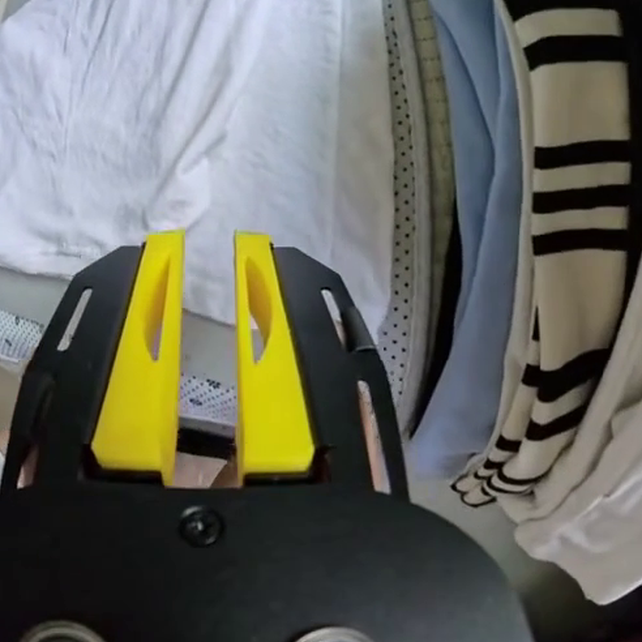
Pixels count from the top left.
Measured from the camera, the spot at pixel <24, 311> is 302mm away.
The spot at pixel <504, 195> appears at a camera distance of 161mm.
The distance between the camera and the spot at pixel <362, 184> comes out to 216mm.
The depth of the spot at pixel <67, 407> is 61mm.
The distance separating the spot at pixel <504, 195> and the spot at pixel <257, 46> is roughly 182mm.
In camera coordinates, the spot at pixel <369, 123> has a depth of 205mm.
